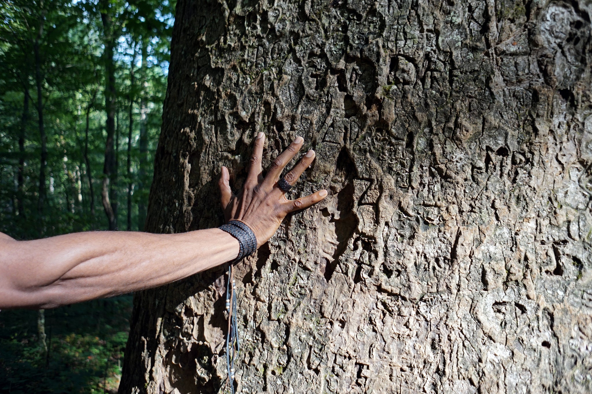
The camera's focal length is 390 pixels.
Input: What gripper opening do I need for the woven leather cuff at column 241, row 237? Roughly is fine.
Output: 29 millimetres
Input: I want to know how far the woven leather cuff at column 241, row 237 is from the camera. Roughly is fine.
Output: 633 millimetres
Input: What's the span of the woven leather cuff at column 241, row 237 along its longest direction? Roughly is fine.
Output: 66 millimetres
